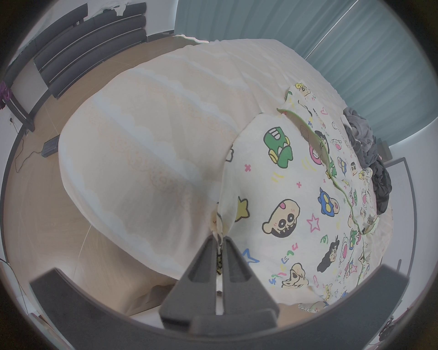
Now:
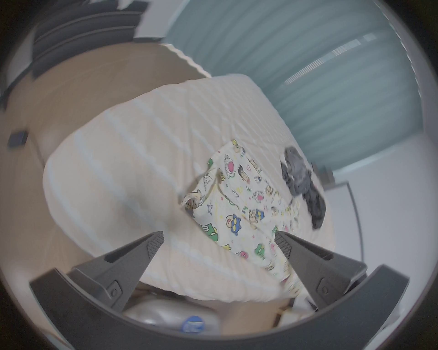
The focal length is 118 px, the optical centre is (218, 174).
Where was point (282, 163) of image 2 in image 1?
[345, 125]
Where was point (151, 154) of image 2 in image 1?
[191, 90]
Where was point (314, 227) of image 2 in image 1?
[378, 211]
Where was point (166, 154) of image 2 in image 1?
[212, 90]
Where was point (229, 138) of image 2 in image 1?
[286, 85]
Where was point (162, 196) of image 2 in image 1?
[215, 140]
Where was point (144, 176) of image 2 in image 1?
[181, 114]
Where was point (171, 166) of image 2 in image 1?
[222, 103]
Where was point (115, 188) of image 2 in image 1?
[135, 133]
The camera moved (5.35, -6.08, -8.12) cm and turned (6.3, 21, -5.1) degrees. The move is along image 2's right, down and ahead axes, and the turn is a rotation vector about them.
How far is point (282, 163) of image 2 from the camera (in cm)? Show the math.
Same point in image 1: (345, 125)
Lens distortion: too large to triangulate
Depth ≈ 60.2 cm
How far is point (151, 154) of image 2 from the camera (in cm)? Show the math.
Same point in image 1: (191, 90)
Lens distortion: too large to triangulate
Depth ≈ 20.3 cm
